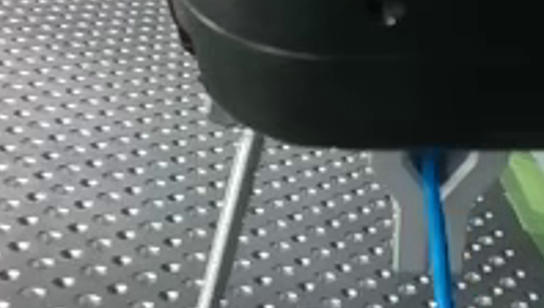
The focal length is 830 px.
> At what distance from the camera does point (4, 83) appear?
Roughly 482 mm.
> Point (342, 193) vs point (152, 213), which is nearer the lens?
Point (152, 213).
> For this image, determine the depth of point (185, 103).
Roughly 517 mm.
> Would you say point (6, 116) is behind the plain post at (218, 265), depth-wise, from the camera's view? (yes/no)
Yes.
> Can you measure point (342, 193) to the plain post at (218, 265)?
Roughly 195 mm.
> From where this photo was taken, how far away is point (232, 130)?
Roughly 498 mm.
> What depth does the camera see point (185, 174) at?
Roughly 436 mm.
